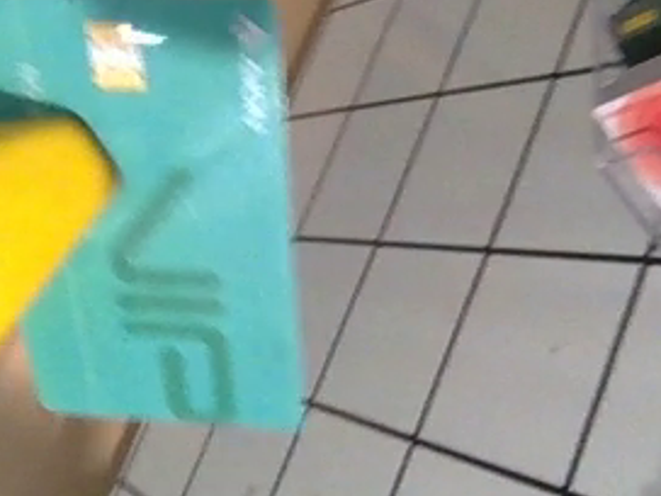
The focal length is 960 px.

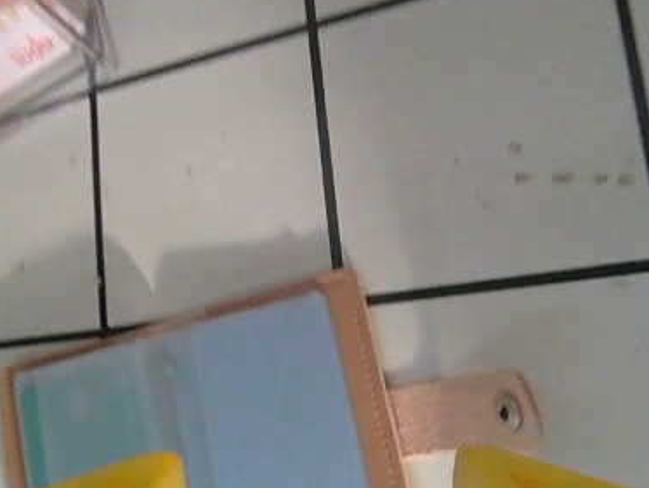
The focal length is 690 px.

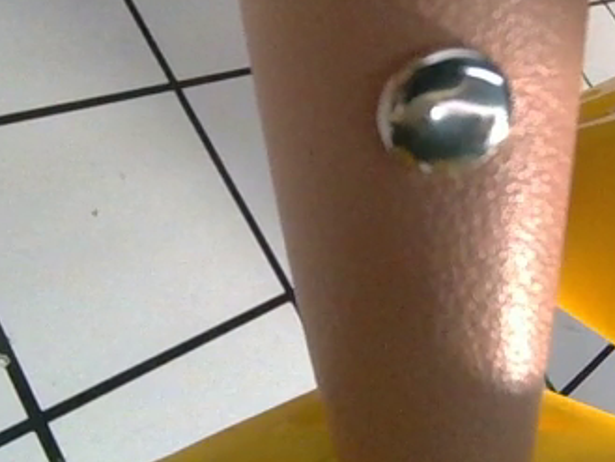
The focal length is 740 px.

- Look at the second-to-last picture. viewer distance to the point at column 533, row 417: 20 cm.
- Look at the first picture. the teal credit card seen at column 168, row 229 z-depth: 16 cm.
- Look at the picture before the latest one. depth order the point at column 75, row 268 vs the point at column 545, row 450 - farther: The point at column 75, row 268.
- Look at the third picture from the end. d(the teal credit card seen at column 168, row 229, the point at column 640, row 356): 26 cm.
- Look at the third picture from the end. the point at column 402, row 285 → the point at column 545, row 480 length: 16 cm.
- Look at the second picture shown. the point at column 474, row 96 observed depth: 22 cm.
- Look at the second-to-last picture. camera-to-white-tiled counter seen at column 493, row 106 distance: 22 cm.
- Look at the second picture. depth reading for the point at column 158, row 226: 26 cm.
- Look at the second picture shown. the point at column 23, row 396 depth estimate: 26 cm.
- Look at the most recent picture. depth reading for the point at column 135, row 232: 28 cm.
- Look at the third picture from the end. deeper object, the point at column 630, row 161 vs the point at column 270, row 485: The point at column 270, row 485.
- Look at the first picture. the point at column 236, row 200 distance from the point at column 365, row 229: 42 cm.
